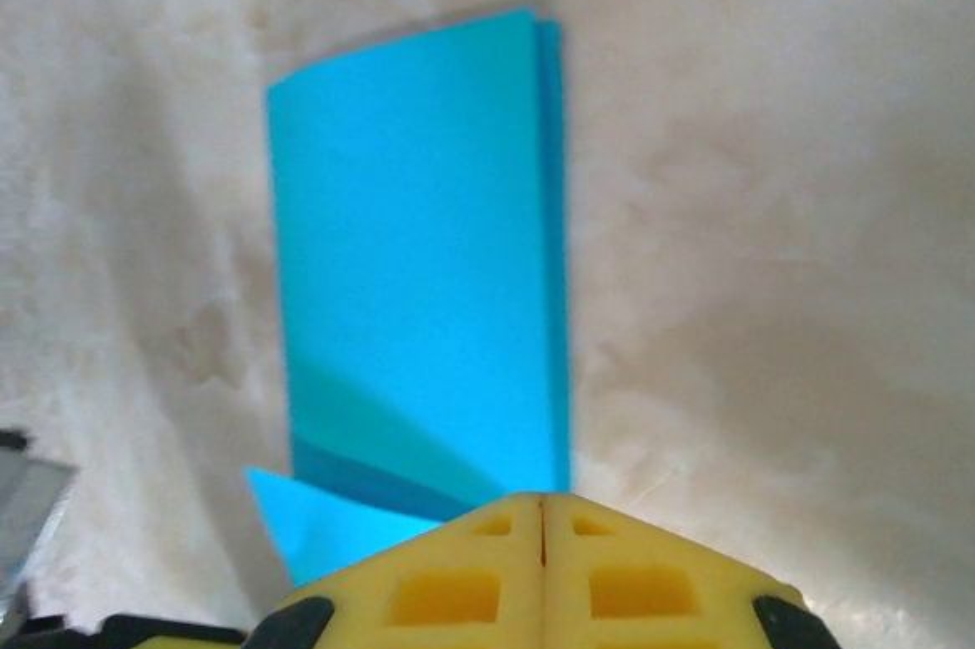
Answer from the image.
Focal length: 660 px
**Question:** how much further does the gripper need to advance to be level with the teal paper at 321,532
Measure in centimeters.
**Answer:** Still 6.1 centimeters.

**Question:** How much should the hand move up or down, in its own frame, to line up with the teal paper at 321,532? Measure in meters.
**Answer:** Move 0.065 meters down.

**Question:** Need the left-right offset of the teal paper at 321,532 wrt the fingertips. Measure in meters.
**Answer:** From here, 0.058 meters left.

